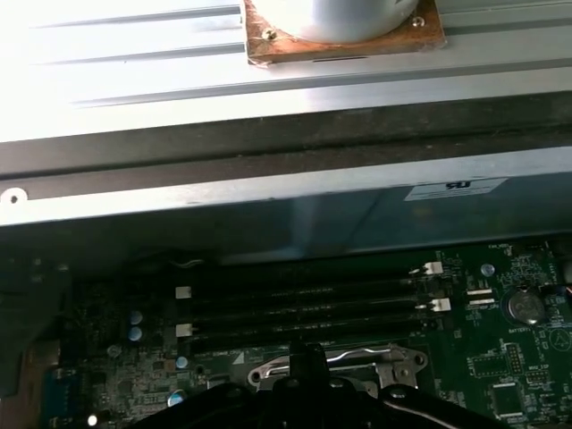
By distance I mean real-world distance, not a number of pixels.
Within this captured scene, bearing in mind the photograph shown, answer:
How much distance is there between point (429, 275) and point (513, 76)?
0.187m

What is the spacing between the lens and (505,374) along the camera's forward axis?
200mm

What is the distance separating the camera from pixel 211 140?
7.5 centimetres

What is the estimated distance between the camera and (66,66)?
284mm

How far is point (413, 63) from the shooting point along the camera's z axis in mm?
279

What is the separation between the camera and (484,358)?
203mm

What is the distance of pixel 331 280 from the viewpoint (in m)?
0.215

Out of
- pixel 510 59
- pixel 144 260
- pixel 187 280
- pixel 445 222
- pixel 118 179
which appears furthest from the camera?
pixel 510 59

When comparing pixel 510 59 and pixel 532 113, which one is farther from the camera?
pixel 510 59

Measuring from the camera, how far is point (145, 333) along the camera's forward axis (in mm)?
208

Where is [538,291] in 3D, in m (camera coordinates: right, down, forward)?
(0.153, 0.045, 0.212)

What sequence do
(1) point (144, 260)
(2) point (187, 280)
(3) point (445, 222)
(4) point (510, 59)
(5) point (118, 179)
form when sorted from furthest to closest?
(4) point (510, 59) > (2) point (187, 280) > (1) point (144, 260) > (3) point (445, 222) > (5) point (118, 179)

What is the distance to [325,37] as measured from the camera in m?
0.271

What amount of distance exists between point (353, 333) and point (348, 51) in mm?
212

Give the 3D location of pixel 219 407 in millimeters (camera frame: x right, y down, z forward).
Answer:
(-18, 51, 96)

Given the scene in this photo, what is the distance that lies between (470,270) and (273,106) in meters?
0.179

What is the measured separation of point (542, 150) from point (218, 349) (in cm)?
18.4

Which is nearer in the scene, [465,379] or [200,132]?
[200,132]

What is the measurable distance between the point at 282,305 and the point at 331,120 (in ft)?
0.505

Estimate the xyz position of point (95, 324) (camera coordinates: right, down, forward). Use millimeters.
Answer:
(-115, 64, 210)

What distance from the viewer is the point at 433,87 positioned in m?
0.274

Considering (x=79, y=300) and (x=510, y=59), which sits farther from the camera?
(x=510, y=59)

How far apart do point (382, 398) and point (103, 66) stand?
30.7cm
